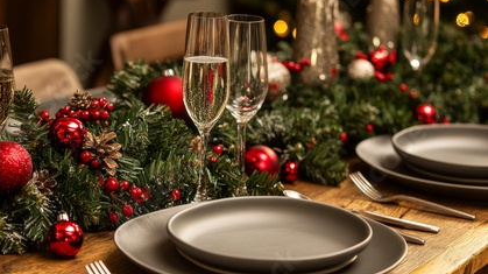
Distance of the pinecone located at 104,149 from the lens, in m? No need to be exact.
~1.2 meters
What's the depth of the silver fork located at 403,197 in this frame, in m? No need to be exact.
~1.4 meters
Is the gray dinner plate located at 269,233 more than 0.7 meters from where the picture was taken? Yes or no?
yes
What is the distance between the camera and the silver knife located at 397,222, in m? No need to be exact.
~1.3 meters
